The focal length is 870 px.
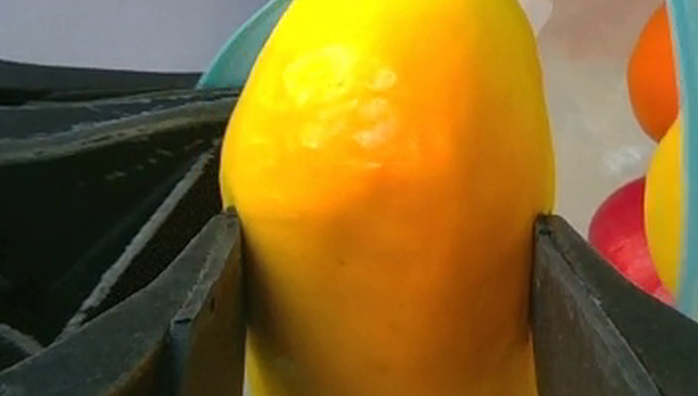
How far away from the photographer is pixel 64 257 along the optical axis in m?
0.17

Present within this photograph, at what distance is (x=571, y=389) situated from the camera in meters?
0.10

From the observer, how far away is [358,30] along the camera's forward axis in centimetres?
13.7

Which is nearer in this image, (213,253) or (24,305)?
(213,253)

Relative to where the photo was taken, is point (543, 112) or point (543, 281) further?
point (543, 112)

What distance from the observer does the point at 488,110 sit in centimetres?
13.4

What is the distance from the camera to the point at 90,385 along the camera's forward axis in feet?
0.27

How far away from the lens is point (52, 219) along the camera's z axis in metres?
0.17

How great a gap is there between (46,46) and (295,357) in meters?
0.49

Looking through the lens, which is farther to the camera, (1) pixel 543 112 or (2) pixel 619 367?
(1) pixel 543 112

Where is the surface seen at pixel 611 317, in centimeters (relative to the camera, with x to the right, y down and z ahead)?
(2.9, 1.3, 9.6)

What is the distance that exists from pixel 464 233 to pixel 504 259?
0.033 ft

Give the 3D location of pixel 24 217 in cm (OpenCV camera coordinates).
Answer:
(-6.0, 0.3, 16.7)

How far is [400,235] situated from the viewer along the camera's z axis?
12.9 cm

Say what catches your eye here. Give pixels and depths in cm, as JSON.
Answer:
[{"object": "yellow-orange mango-like fruit", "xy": [392, 188], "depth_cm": 12.8}]

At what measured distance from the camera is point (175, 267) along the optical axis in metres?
0.12
